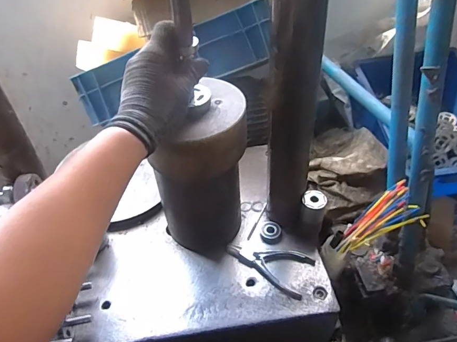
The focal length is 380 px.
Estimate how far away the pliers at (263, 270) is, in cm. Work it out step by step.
Opposite edges: (227, 246), (300, 300)
True size parallel to the image plane ≈ 14.6 cm
Apparent size = √((300 - 227)² + (300 - 246)²) = 91 px
Distance from the camera = focal length · true size / apparent size = 380 · 14.6 / 91 = 61.0 cm
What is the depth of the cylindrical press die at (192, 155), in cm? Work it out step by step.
Opposite edges: (203, 77), (190, 251)
True size parallel to the image plane ≈ 27.0 cm
Apparent size = √((203 - 190)² + (251 - 77)²) = 174 px
Distance from the camera = focal length · true size / apparent size = 380 · 27.0 / 174 = 59.0 cm
